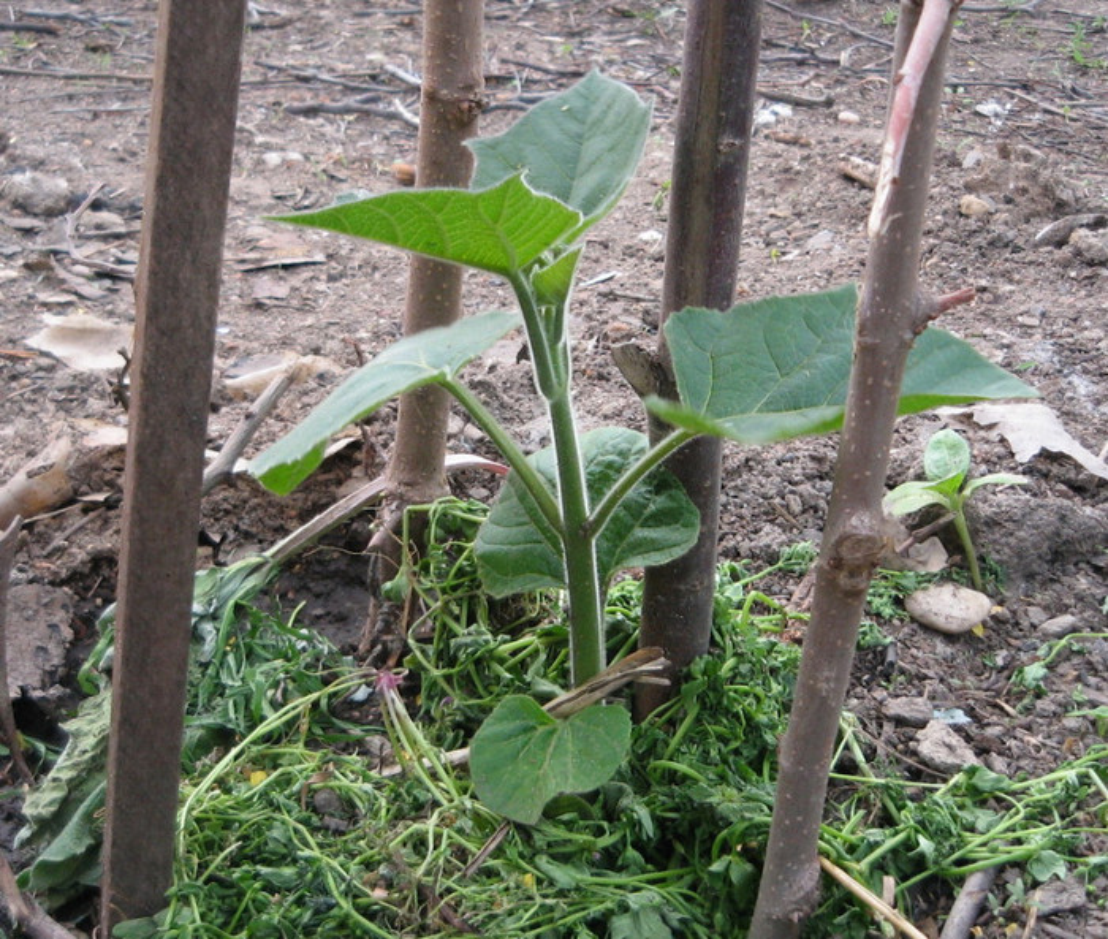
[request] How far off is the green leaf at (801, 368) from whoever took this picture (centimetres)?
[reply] 83.2
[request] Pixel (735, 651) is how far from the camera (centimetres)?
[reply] 98.4
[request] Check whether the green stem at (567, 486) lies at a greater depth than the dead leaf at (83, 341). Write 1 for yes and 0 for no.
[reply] 0
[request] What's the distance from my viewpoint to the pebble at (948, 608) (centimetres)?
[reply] 105.9
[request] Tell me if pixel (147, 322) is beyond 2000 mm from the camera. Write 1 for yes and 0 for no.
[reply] 0
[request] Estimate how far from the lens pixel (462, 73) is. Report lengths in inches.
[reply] 39.8
